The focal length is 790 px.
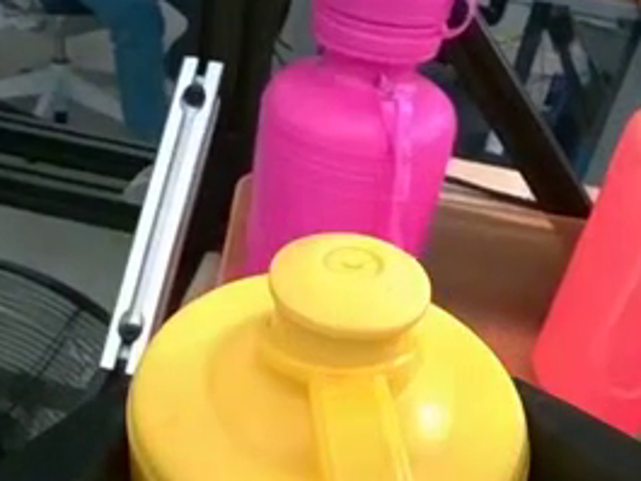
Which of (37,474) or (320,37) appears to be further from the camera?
(320,37)

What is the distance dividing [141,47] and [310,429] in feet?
6.50

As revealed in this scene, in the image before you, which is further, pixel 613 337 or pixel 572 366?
pixel 572 366

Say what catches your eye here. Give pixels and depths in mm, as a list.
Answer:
- pink bottle (368, 105): 267 mm
- yellow bottle (318, 455): 81 mm

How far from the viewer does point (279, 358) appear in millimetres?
85

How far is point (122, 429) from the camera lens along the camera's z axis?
0.09 meters

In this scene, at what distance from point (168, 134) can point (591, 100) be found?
186.7cm

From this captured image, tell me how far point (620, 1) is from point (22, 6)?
144.2 cm

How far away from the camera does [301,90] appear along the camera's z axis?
0.914 feet

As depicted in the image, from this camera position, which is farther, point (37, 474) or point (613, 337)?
point (613, 337)

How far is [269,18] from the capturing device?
0.37 m

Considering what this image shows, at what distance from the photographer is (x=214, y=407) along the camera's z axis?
0.285 ft

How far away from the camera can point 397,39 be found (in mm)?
255

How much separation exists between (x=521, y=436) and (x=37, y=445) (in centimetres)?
5.4

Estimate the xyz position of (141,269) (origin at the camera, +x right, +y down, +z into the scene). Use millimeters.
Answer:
(-82, 13, 355)

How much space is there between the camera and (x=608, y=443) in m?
0.09

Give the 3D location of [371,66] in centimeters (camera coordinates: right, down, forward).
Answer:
(1.6, -5.7, 26.6)

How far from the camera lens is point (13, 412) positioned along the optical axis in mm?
896
